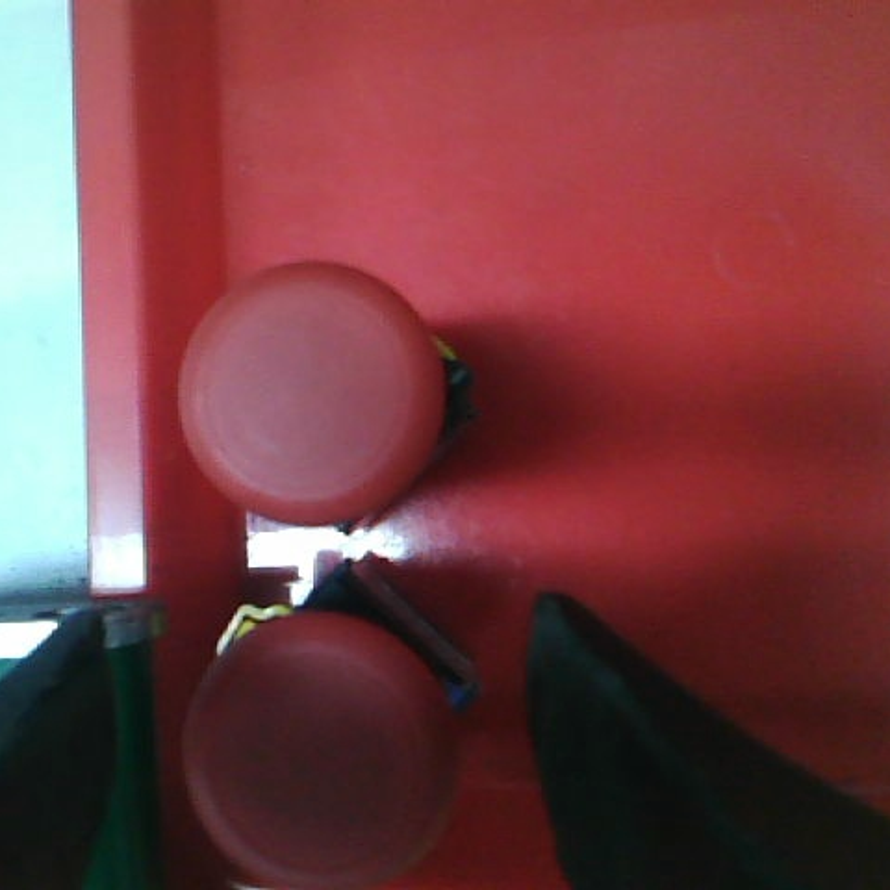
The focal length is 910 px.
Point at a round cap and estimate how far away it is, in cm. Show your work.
Position in the image: (312, 397)
Edge pixels: (180, 393), (444, 393)
Size in the image = 444 - 180 = 264 px
Real size ≈ 3.9 cm
Distance from the camera = focal length × real size / size in the image = 910 × 3.9 / 264 = 13.4 cm
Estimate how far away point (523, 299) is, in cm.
20.2
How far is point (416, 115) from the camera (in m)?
0.210
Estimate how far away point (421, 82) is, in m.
0.211
